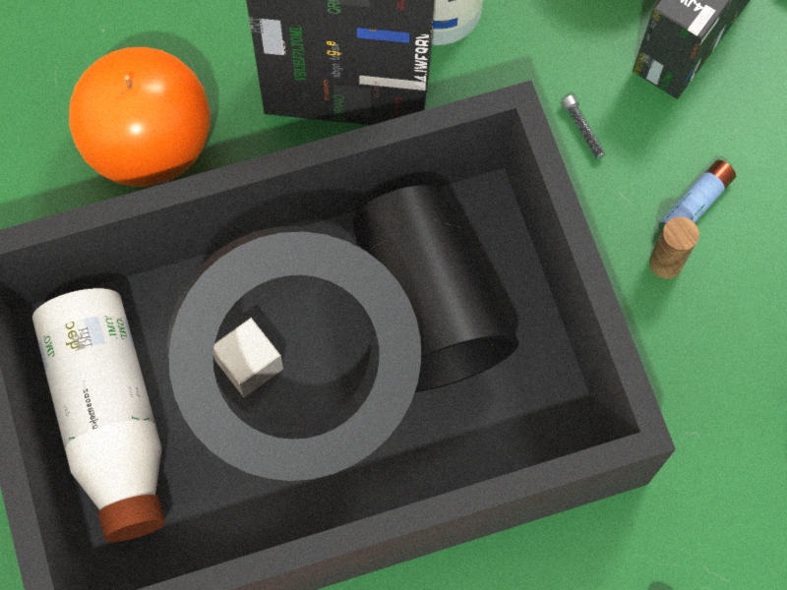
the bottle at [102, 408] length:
0.125 m
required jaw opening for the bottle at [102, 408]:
0.044 m
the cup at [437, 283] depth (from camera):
0.718 m
